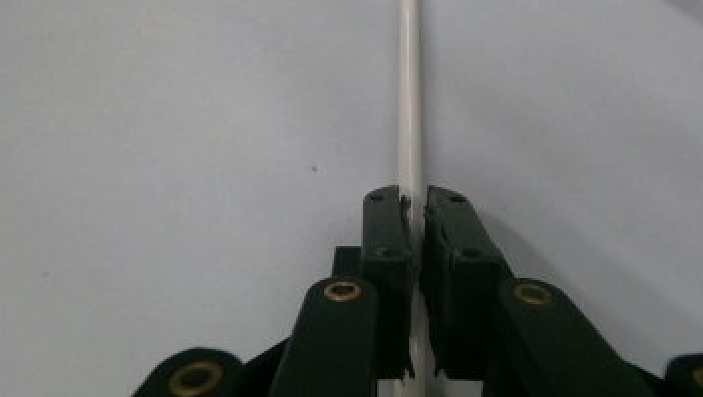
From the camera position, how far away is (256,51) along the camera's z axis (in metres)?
0.134

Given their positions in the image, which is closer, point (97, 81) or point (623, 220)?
point (623, 220)

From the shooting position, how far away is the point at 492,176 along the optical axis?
116 millimetres

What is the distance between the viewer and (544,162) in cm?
11.5

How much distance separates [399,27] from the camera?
0.130 metres

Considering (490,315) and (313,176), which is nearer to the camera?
(490,315)

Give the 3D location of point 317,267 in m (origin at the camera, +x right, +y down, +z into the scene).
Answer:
(-0.009, 0.018, 0.115)

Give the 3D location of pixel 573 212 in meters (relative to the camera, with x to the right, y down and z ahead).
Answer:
(0.057, 0.004, 0.111)

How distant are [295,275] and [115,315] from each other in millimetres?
48

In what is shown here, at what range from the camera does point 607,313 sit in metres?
0.104

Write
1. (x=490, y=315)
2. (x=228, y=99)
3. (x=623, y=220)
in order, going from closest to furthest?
(x=490, y=315)
(x=623, y=220)
(x=228, y=99)

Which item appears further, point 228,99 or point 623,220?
point 228,99

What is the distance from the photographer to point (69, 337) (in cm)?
11.7

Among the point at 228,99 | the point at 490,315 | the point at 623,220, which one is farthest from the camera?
the point at 228,99

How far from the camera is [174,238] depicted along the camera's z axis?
121 millimetres

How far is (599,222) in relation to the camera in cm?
11.0

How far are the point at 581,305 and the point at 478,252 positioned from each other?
0.052 m

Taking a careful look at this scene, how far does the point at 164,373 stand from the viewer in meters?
0.055

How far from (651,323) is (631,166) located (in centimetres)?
4.0

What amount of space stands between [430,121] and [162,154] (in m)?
0.077

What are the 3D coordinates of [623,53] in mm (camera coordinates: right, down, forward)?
(78, -42, 121)

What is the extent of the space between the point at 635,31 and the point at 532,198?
2.38 inches

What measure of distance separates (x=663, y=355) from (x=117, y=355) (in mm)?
134
